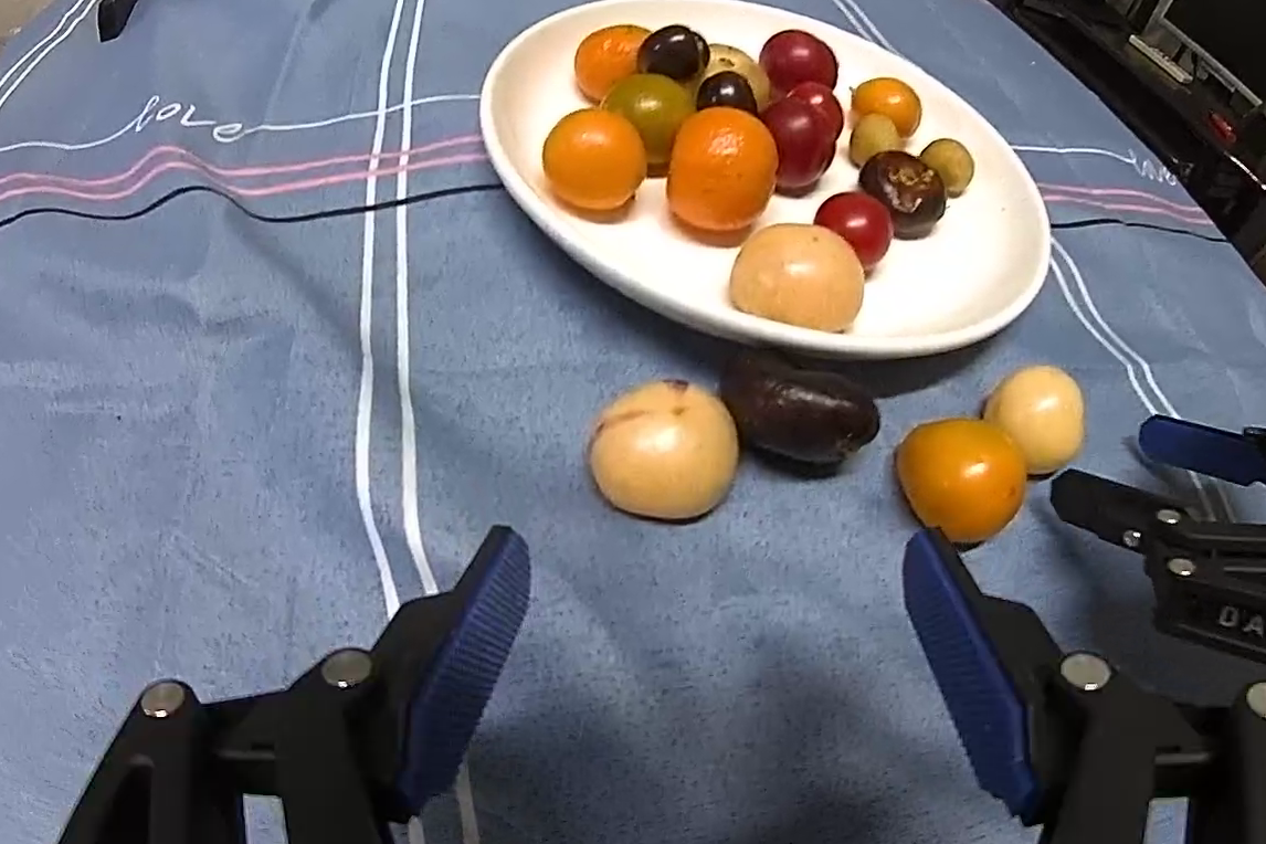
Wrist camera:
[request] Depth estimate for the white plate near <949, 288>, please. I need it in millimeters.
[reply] 274
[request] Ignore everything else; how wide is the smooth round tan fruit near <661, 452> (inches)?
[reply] 1.6
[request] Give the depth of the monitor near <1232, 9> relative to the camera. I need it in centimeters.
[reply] 99.8
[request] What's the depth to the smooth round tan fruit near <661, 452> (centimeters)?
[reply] 17.5
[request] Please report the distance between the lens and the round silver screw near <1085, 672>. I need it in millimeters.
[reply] 71
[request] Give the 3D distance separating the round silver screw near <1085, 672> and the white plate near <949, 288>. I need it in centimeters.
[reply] 22.1
